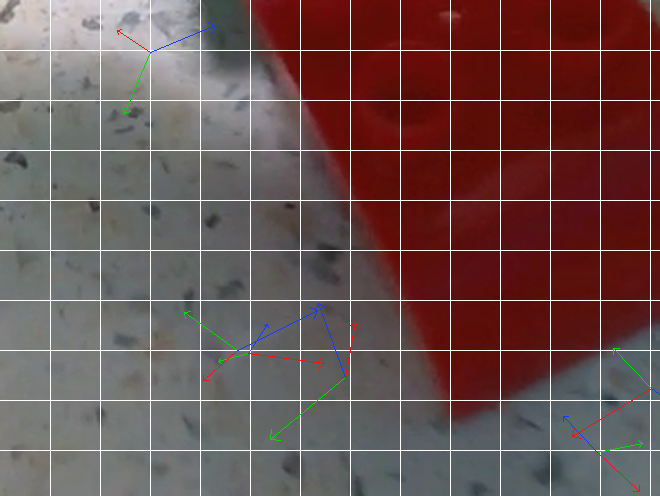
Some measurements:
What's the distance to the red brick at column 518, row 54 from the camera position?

7.8 centimetres

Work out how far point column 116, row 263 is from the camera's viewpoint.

9.6 centimetres

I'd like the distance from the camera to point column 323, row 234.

9.4 centimetres

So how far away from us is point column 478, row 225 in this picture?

7.6 centimetres

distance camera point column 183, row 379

9.1 centimetres

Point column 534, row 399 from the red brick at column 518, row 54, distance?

3.3 centimetres

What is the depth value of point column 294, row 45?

8.1 centimetres

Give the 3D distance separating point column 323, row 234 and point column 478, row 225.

2.3 centimetres

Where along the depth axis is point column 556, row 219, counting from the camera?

7.6 centimetres

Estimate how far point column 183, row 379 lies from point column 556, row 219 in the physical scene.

4.1 centimetres

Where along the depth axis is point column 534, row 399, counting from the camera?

8.8 centimetres

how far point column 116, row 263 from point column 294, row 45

3.3 centimetres

